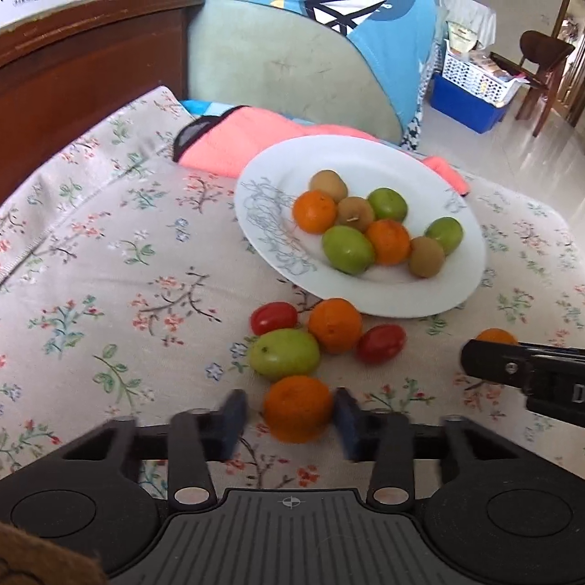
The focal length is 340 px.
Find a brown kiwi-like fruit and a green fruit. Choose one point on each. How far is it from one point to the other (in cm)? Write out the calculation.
Brown kiwi-like fruit: at (356, 212), depth ≈ 22.3 cm
Green fruit: at (283, 352), depth ≈ 16.4 cm
Difference across the image ≈ 10.0 cm
Depth difference = 22.3 − 16.4 = 5.9 cm
Straight-line distance = √(difference across the image² + depth difference²) = √(10.0² + 5.9²) = 11.6 cm
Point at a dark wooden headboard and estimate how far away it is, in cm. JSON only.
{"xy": [73, 70], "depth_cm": 20.5}
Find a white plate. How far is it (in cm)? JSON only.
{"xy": [270, 183], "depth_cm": 25.2}
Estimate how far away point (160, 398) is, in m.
0.165
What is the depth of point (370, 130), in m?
0.384
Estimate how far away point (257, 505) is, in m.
0.055
